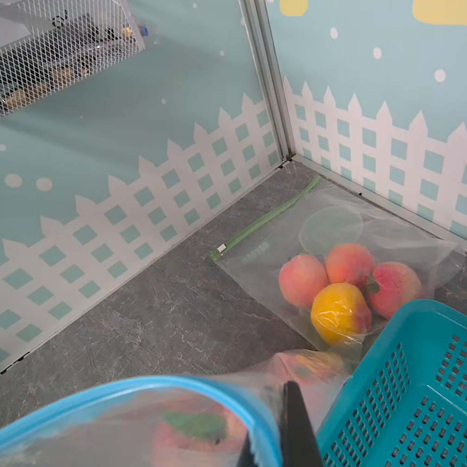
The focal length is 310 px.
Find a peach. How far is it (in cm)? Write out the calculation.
Location: (395, 283)
Edge pixels: (369, 301), (414, 271)
Size in the image = √((414 − 369)² + (301 − 271)²) = 54 px
Real size ≈ 6.6 cm
Depth = focal length × real size / size in the image = 310 × 6.6 / 54 = 37.9 cm
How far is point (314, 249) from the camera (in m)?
0.526
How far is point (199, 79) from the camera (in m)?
0.570
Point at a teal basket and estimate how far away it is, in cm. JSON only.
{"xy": [466, 430], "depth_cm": 32.6}
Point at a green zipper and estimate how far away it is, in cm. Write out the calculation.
Location: (271, 214)
Edge pixels: (212, 258), (320, 178)
Size in the image = √((320 − 212)² + (258 − 178)²) = 134 px
Real size ≈ 25.8 cm
Depth = focal length × real size / size in the image = 310 × 25.8 / 134 = 59.7 cm
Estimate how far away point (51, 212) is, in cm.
51.5
